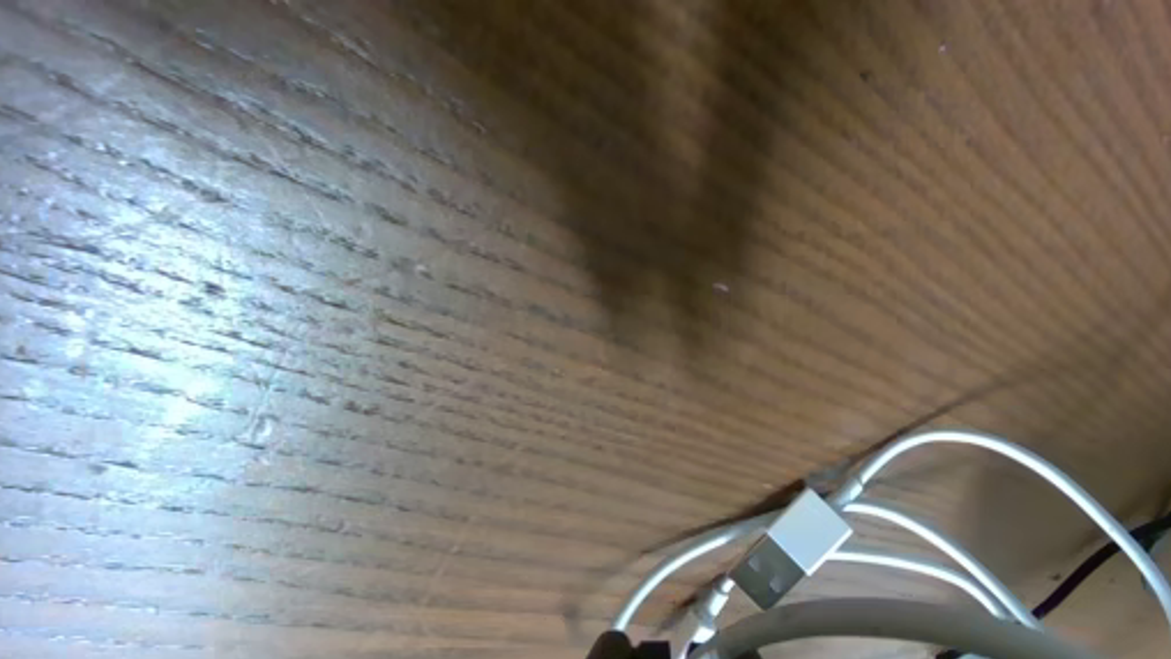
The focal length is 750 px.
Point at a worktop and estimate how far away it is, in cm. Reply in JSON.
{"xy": [286, 277], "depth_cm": 8.2}
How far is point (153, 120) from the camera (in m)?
0.07
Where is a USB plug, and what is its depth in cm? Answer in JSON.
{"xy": [803, 549], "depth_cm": 15.6}
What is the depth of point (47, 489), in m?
0.09
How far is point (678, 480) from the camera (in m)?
0.14
